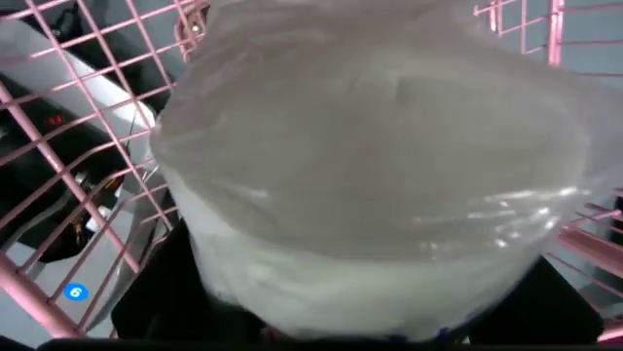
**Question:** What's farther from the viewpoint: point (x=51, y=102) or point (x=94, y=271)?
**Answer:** point (x=94, y=271)

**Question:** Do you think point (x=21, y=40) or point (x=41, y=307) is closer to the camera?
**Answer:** point (x=41, y=307)

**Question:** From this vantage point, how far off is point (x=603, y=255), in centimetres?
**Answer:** 25.7

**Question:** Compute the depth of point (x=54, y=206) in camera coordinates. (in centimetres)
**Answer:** 66.3

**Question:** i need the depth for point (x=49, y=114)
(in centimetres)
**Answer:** 57.3

